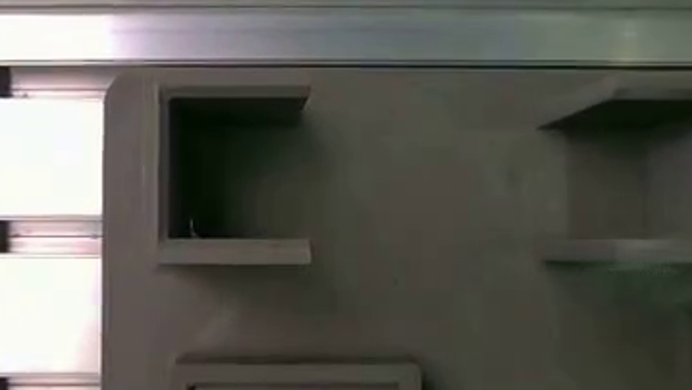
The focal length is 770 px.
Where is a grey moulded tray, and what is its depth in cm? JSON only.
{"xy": [667, 153], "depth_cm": 17.8}
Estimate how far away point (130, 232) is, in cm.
19.1
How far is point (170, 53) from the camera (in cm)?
19.9
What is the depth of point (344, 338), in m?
0.189
